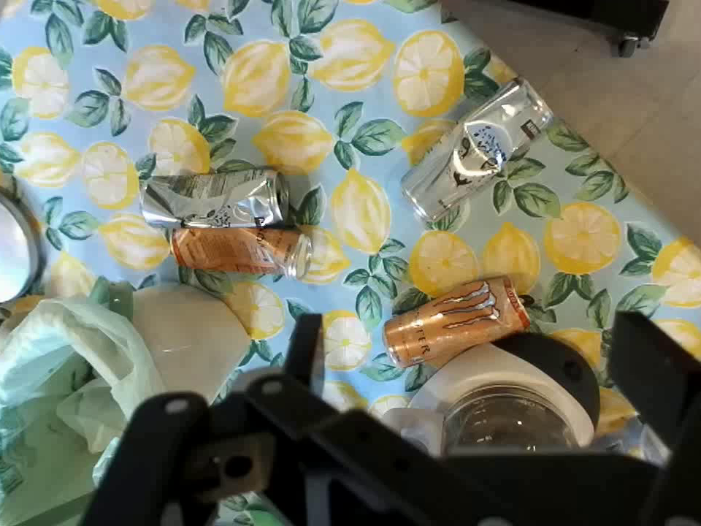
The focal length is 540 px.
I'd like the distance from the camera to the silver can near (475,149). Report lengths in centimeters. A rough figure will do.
49 cm
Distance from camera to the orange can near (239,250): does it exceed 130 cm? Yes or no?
no
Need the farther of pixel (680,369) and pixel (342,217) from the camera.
pixel (342,217)
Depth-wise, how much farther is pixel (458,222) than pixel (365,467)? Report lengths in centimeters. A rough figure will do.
49 cm
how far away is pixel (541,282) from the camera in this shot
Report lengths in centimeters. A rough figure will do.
58 cm
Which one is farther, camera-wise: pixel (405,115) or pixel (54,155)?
pixel (54,155)
